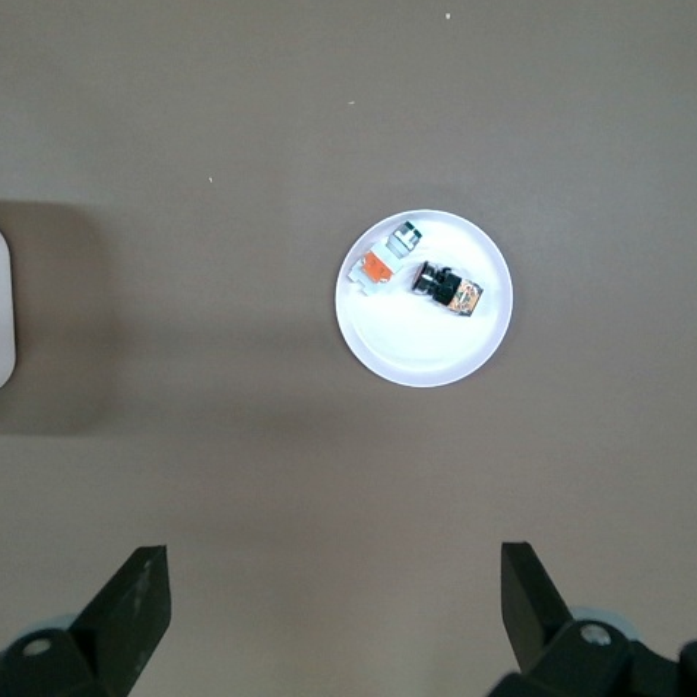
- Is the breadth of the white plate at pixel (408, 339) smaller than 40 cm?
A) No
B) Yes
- B
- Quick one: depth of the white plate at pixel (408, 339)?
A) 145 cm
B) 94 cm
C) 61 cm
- C
